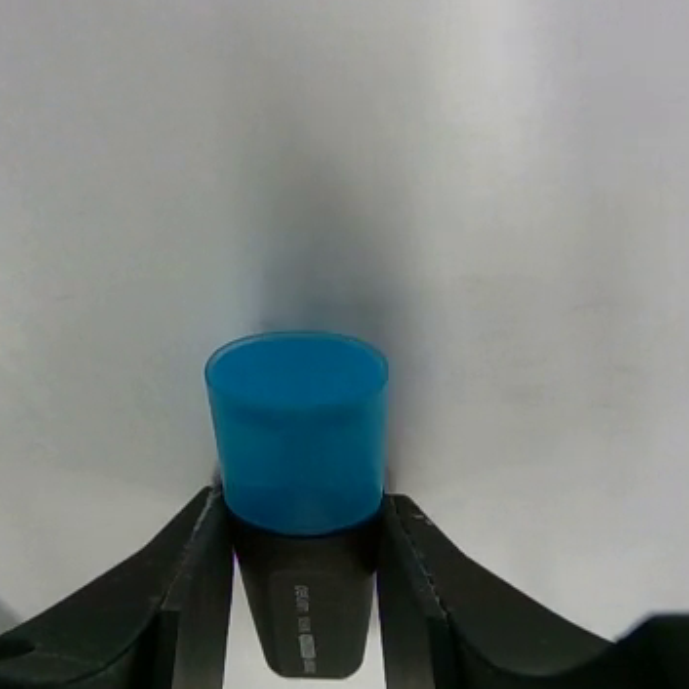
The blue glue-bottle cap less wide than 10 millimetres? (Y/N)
N
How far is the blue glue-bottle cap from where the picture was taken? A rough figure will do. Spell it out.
one hundred eleven millimetres
